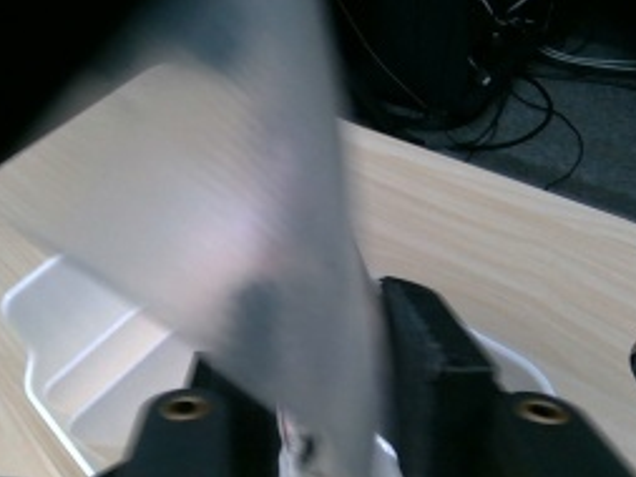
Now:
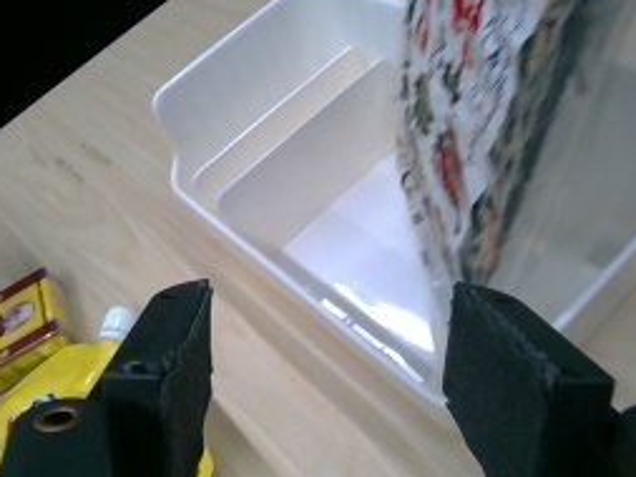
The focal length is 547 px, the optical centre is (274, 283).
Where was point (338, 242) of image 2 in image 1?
hidden
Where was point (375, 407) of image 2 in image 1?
out of view
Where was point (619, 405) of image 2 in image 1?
out of view
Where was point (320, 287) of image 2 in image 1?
out of view
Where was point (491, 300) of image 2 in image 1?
on the gripper
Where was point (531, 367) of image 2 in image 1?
on the gripper
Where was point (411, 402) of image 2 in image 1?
out of view
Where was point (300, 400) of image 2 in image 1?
out of view
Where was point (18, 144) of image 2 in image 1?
out of view
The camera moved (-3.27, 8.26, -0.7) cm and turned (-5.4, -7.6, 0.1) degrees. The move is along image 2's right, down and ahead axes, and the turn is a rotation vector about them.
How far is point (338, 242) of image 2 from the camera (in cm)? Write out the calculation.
Match in image 1: hidden, so can't triangulate
Depth by eye: about 31.6 cm
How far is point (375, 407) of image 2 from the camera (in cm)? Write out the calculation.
Match in image 1: out of view, so can't triangulate
Depth by eye: about 25.5 cm
